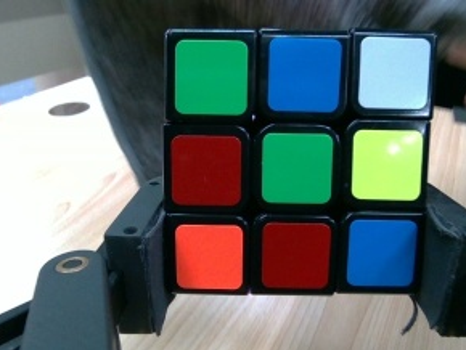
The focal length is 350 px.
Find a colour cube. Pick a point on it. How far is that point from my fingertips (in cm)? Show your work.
Where the fingertips would meet: pixel (277, 215), depth ≈ 11.4 cm
Colour cube: pixel (298, 113), depth ≈ 7.9 cm
Forward = object depth - fingertip depth = 7.9 - 11.4 = -3.5 cm
Right of the fingertips ≈ 0.2 cm
Down from the fingertips ≈ -2.5 cm
Straight-line distance = √(forward² + right² + down²) = √((-3.5)² + 0.2² + (-2.5)²) = 4.3 cm
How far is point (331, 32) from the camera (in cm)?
7.5
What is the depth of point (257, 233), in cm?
8.2
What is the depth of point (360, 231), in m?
0.081
